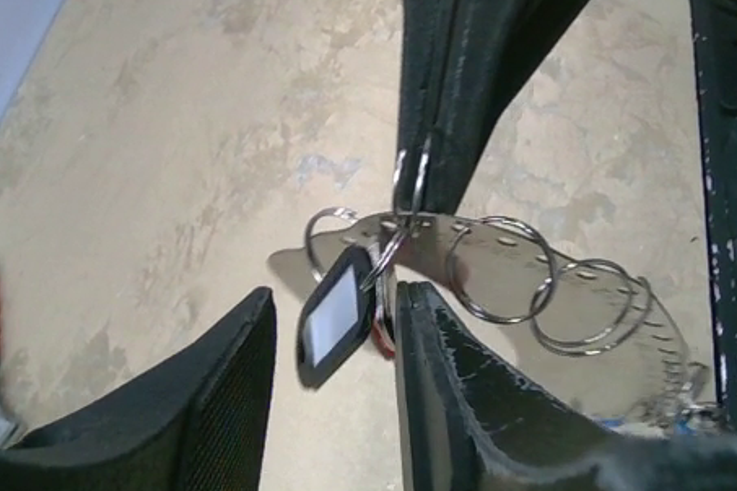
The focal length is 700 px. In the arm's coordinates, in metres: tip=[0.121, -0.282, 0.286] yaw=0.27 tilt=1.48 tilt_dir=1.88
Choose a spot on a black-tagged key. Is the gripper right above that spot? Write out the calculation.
Black-tagged key: at (339, 308)
Going straight down, the gripper lands at: (344, 294)
Gap right in the picture ≈ 0.000 m
Gap up in the picture ≈ -0.004 m
Picture right, in the arm's axes = (cos(yaw), sin(yaw)) = (cos(0.27), sin(0.27)) = (0.964, 0.267)
Picture up, in the arm's axes = (-sin(yaw), cos(yaw)) = (-0.267, 0.964)
Move = gap right × picture right + gap up × picture up = 0.000 × (0.964, 0.267) + (-0.004) × (-0.267, 0.964) = (0.001, -0.004) m
Goal = tip + move = (0.121, -0.282) + (0.001, -0.004) = (0.122, -0.286) m
Length of the move = √(0.001² + (-0.004)²) = 0.004 m
Lined up (within 0.02 m)? 0.004 < 0.02, so yes
